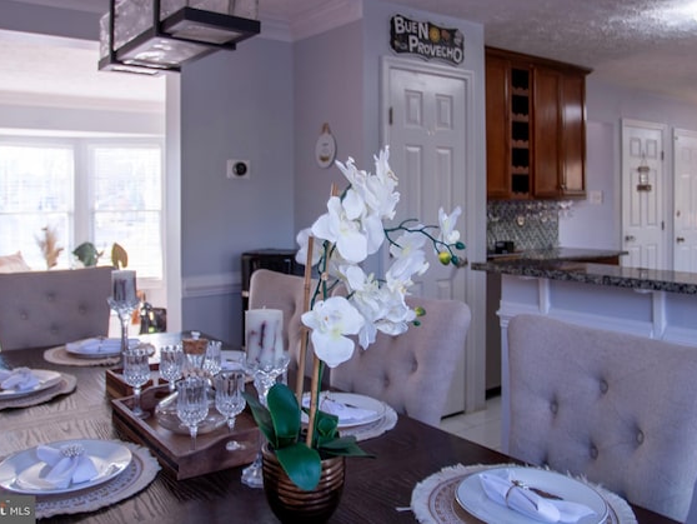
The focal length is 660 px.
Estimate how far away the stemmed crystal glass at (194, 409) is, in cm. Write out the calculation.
Edges: (192, 377), (192, 449)
True size ≈ 13.4 cm
Size in pixels = 449 - 377 = 72 px
Distance from the camera = focal length · true size / size in pixels = 660 · 13.4 / 72 = 122.8 cm
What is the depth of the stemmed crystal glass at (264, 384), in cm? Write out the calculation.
Edges: (283, 352), (261, 488)
True size ≈ 26.0 cm
Size in pixels = √((283 - 261)² + (488 - 352)²) = 138 px
Distance from the camera = focal length · true size / size in pixels = 660 · 26.0 / 138 = 124.3 cm
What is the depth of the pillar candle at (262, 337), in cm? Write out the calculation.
Edges: (264, 308), (265, 366)
True size ≈ 10.9 cm
Size in pixels = √((265 - 264)² + (366 - 308)²) = 58 px
Distance from the camera = focal length · true size / size in pixels = 660 · 10.9 / 58 = 124.0 cm
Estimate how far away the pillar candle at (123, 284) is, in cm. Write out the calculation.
Edges: (125, 269), (125, 302)
True size ≈ 10.5 cm
Size in pixels = 302 - 269 = 33 px
Distance from the camera = focal length · true size / size in pixels = 660 · 10.5 / 33 = 210.0 cm
